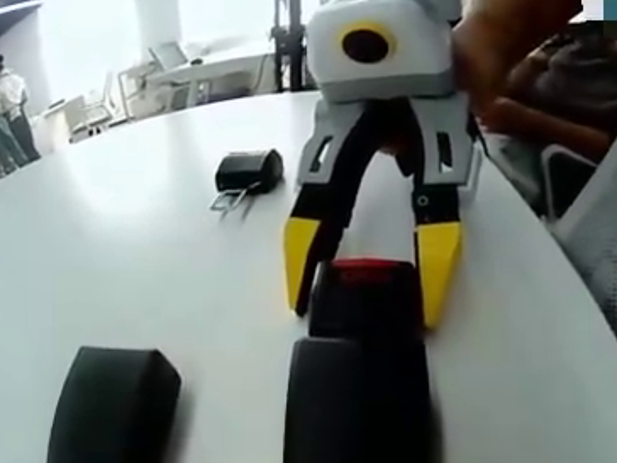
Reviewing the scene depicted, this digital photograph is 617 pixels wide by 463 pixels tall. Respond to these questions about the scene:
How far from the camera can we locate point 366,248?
0.22m

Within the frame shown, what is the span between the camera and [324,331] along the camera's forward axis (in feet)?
0.46

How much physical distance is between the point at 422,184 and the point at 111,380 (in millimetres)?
166

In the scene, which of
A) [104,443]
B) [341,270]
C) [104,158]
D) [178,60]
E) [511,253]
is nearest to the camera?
[104,443]

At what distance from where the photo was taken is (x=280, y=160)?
317mm

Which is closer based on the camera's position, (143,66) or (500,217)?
(500,217)

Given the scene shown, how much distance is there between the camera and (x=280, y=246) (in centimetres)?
23.0

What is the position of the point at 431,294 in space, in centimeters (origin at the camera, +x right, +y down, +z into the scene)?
(5.5, 2.7, 15.1)

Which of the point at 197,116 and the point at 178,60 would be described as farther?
the point at 178,60

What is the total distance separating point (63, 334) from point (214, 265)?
11.2 cm

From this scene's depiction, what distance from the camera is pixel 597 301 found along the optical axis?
0.601ft

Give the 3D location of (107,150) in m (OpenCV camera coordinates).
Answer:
(-0.327, -0.150, 0.515)

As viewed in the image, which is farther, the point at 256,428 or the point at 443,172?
the point at 443,172

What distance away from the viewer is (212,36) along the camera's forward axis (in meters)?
3.44

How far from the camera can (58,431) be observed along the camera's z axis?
0.10m

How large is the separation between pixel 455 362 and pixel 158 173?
0.35 metres

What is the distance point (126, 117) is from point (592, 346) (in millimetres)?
4017

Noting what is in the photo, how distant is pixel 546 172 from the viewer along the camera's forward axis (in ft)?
1.57

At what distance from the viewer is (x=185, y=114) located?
60.1 centimetres

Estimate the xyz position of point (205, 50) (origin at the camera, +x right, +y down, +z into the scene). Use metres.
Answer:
(-1.132, -2.018, 3.450)

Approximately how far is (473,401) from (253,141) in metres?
0.36

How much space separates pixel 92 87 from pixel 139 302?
400.8cm

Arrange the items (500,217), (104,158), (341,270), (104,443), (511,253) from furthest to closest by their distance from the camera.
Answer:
(104,158), (500,217), (511,253), (341,270), (104,443)
